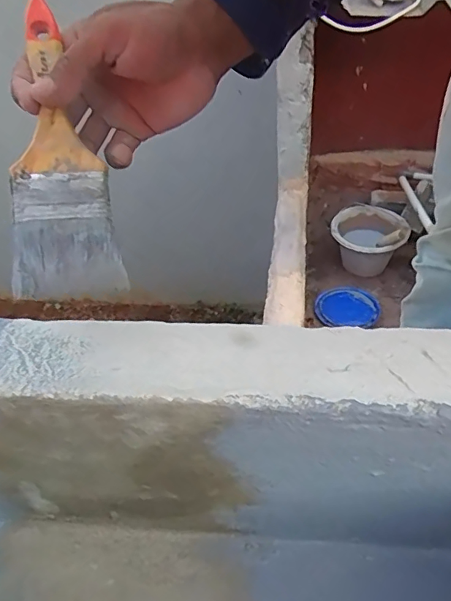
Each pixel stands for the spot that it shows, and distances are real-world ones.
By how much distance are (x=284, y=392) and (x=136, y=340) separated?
0.131 m

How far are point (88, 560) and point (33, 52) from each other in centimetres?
45.8

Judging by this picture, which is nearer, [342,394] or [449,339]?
[342,394]

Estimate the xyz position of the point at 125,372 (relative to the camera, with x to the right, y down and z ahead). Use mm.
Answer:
(-77, 56, 368)

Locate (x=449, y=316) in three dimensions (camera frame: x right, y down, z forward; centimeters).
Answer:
(30.2, 2.2, 63.4)

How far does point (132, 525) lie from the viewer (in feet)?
1.626

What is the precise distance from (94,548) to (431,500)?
33.4 centimetres

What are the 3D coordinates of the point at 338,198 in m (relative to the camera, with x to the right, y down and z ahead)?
(0.469, -0.423, 1.959)

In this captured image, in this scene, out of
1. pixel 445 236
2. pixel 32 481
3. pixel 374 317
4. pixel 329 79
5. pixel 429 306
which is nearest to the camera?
pixel 32 481

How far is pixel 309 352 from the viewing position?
1.215 ft

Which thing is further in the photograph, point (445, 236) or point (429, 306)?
point (429, 306)

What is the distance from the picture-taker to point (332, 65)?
5.262 feet

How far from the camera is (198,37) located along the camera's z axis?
13.09 inches

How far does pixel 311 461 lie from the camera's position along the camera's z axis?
1.235ft

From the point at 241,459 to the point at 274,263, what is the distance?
1009 mm

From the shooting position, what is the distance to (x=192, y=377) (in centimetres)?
36.0

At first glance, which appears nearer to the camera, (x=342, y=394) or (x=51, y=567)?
(x=342, y=394)

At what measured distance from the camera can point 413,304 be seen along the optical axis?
0.667 meters

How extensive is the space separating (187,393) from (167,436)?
0.165 ft

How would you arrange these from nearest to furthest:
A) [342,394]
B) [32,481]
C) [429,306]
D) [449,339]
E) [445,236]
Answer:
[342,394], [449,339], [32,481], [445,236], [429,306]

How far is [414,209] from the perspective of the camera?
5.336 feet

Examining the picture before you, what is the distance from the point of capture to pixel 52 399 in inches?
13.86

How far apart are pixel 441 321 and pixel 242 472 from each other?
39.9 centimetres
